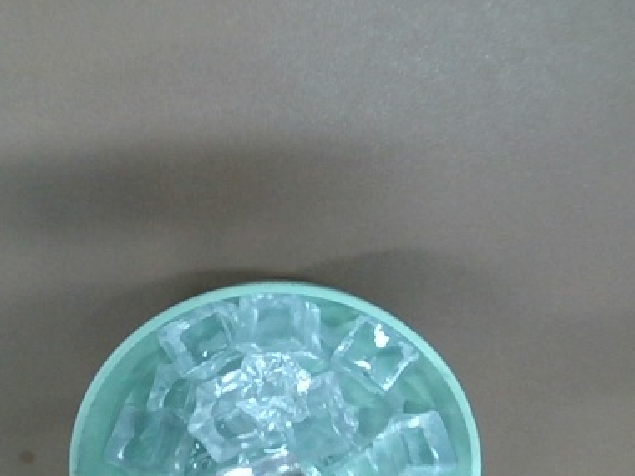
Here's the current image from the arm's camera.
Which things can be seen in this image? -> A green bowl, clear cubes, a grey-brown surface
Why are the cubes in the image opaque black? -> The cubes are not opaque black; they are clear and transparent.
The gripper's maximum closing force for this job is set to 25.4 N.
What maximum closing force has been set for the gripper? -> The maximum closing force is set to 25.4 N.
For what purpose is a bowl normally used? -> Holding food or small items
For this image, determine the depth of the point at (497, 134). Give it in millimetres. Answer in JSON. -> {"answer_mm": 241}
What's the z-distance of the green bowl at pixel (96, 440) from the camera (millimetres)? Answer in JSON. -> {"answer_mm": 208}
